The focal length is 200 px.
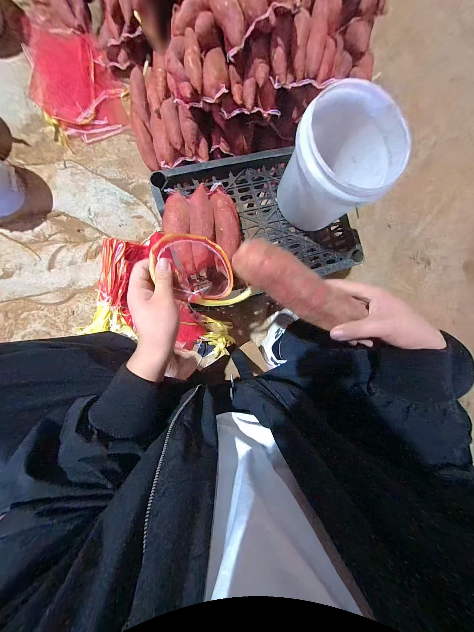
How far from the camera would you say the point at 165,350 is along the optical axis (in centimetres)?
29.0

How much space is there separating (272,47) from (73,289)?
0.907 metres

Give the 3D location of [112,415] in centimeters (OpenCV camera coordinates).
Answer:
(-18.0, 14.4, 29.0)

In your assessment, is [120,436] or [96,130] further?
[96,130]

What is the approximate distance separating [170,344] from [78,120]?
3.137 ft

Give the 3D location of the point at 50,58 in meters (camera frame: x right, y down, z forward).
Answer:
(-0.645, -0.893, 0.697)

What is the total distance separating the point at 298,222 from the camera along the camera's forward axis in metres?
0.523

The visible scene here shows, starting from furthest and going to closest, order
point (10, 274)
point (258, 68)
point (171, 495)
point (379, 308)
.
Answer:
1. point (10, 274)
2. point (258, 68)
3. point (379, 308)
4. point (171, 495)

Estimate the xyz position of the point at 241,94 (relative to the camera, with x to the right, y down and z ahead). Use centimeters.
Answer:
(1.2, -58.5, 53.1)

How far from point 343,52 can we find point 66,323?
1.242 meters

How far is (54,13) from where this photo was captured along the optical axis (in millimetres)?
700

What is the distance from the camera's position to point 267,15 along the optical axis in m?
0.433

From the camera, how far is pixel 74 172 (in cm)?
73.5

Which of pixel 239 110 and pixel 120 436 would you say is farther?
pixel 239 110

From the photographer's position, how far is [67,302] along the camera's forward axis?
72.6cm

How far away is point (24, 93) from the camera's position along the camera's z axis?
702mm

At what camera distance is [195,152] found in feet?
2.032

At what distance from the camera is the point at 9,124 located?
702 mm

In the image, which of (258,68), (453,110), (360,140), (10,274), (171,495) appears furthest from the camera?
(453,110)

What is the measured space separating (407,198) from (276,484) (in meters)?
1.249

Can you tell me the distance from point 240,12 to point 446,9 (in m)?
1.322

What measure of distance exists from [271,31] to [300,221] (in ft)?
1.418

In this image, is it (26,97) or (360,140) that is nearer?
(360,140)
